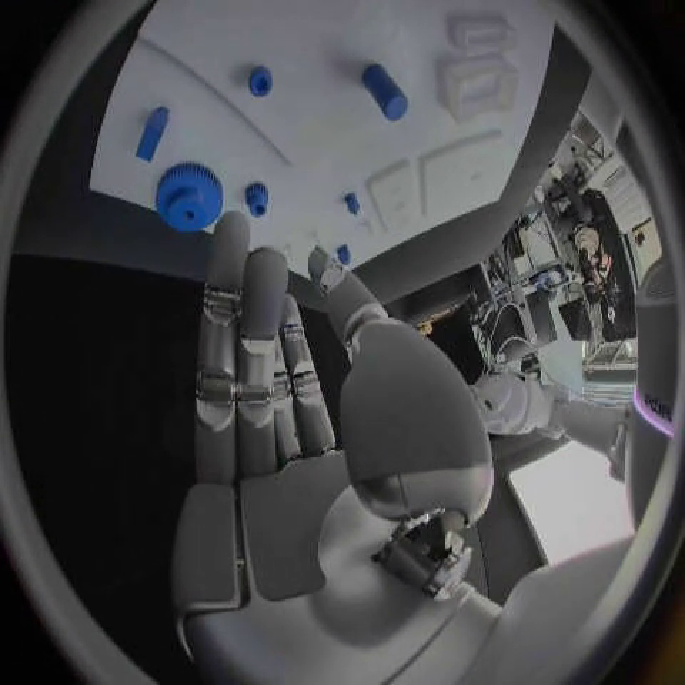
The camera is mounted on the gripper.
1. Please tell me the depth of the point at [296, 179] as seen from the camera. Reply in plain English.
Around 15.4 centimeters.
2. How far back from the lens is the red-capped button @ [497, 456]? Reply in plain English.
This image doesn't seem to have a red-capped button in it.
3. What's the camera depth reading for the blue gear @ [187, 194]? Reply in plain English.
10.4 centimeters from the camera.
